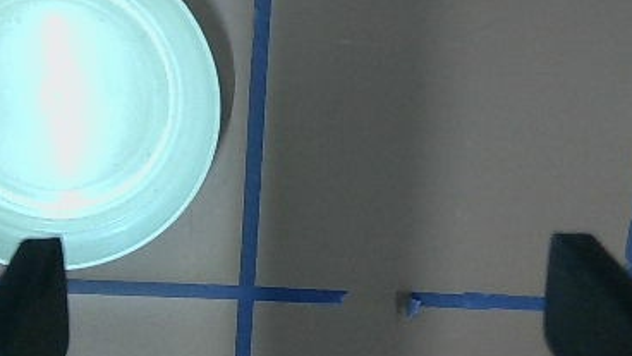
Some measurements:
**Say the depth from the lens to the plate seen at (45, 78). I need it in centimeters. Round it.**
46 cm

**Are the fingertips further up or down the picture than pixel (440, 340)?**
up

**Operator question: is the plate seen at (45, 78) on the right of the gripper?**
no

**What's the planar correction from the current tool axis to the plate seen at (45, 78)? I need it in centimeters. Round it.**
left 14 cm; down 3 cm

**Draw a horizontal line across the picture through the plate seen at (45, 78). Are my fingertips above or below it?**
below

